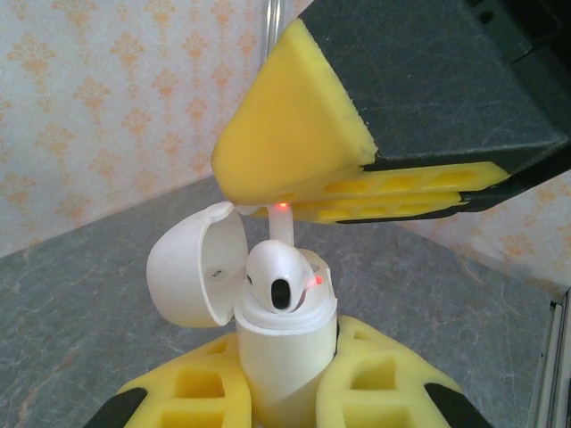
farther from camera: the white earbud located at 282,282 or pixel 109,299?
Pixel 109,299.
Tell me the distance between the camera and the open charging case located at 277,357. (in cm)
6.2 centimetres.
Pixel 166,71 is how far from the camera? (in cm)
65.9 centimetres.
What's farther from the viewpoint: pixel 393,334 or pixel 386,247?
Pixel 386,247.
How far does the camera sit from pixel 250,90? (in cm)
7.7 centimetres.
